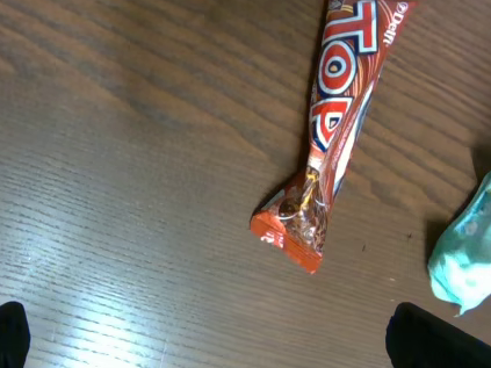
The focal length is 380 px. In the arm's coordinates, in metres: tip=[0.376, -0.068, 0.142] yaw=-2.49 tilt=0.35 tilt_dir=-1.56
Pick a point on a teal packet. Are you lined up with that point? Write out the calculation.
Teal packet: at (486, 243)
Spot straight below the gripper: (154, 201)
Gap right in the image ≈ 0.221 m
Gap up in the image ≈ -0.027 m
Image right, in the arm's axes = (cos(yaw), sin(yaw)) = (cos(-2.49), sin(-2.49)) = (-0.795, -0.606)
Image up, in the arm's axes = (-sin(yaw), cos(yaw)) = (0.606, -0.795)
Move = gap right * image right + gap up * image up = 0.221 * (-0.795, -0.606) + (-0.027) * (0.606, -0.795) = (-0.192, -0.112) m
New position = tip + move = (0.376, -0.068) + (-0.192, -0.112) = (0.184, -0.180) m
Distance to move = sqrt((-0.192)^2 + (-0.112)^2) = 0.222 m
Lined up (within 0.02 m)? 0.222 >= 0.02, so no
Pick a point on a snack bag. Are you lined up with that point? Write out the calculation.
Snack bag: at (368, 11)
Spot straight below the gripper: (154, 201)
Gap right in the image ≈ 0.120 m
Gap up in the image ≈ 0.116 m
Image right, in the arm's axes = (cos(yaw), sin(yaw)) = (cos(-2.49), sin(-2.49)) = (-0.795, -0.606)
Image up, in the arm's axes = (-sin(yaw), cos(yaw)) = (0.606, -0.795)
Move = gap right * image right + gap up * image up = 0.120 * (-0.795, -0.606) + 0.116 * (0.606, -0.795) = (-0.025, -0.165) m
New position = tip + move = (0.376, -0.068) + (-0.025, -0.165) = (0.351, -0.233) m
Distance to move = sqrt((-0.025)^2 + (-0.165)^2) = 0.167 m
Lined up (within 0.02 m)? 0.167 >= 0.02, so no
